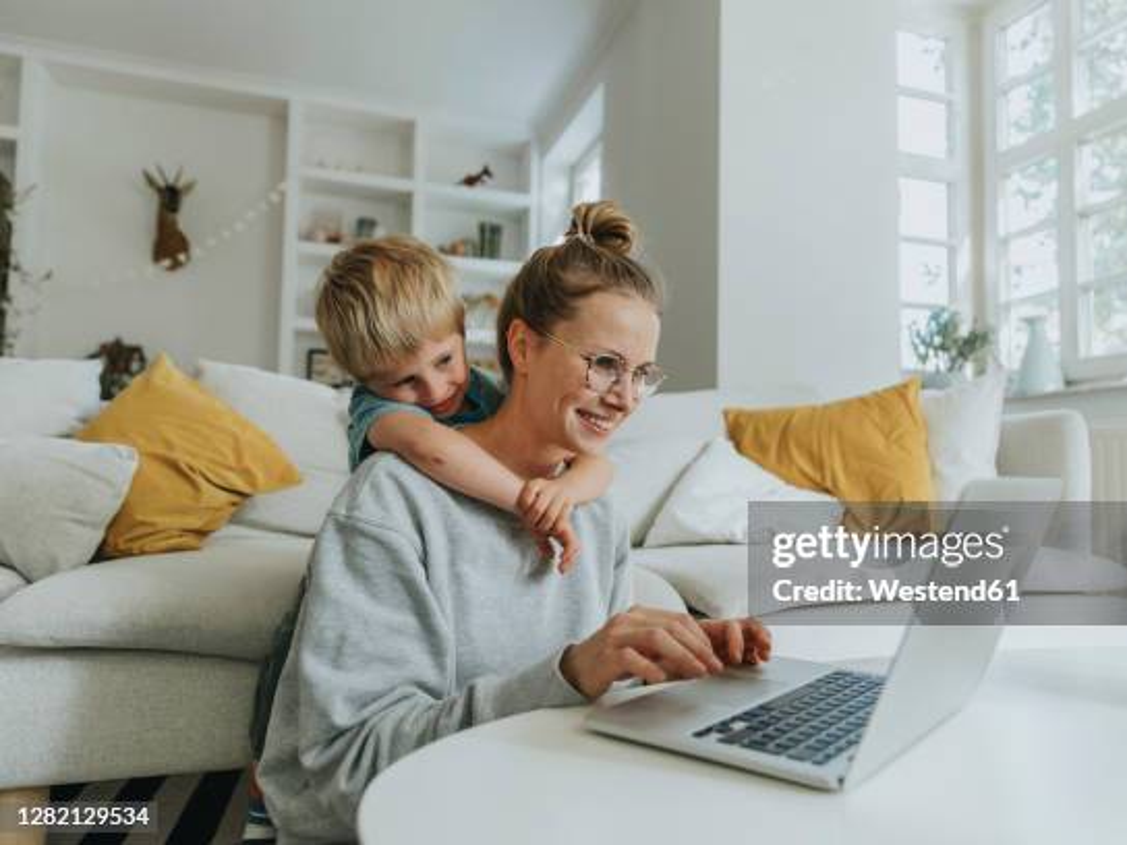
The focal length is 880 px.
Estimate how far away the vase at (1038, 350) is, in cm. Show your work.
Edge pixels: (1038, 315), (1038, 394)
Actual size ≈ 33.6 cm
Size in pixels = 394 − 315 = 79 px
Distance = focal length × actual size ÷ size in pixels = 880 × 33.6 ÷ 79 = 374.3 cm
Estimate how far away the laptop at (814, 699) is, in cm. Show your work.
Edge pixels: (595, 732), (1009, 526)
Actual size ≈ 31.8 cm
Size in pixels = √((1009 − 595)² + (732 − 526)²) = 462 px
Distance = focal length × actual size ÷ size in pixels = 880 × 31.8 ÷ 462 = 60.6 cm
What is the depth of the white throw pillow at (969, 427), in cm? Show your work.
Edge pixels: (955, 382), (955, 500)
Actual size ≈ 32.2 cm
Size in pixels = 500 − 382 = 118 px
Distance = focal length × actual size ÷ size in pixels = 880 × 32.2 ÷ 118 = 240.1 cm
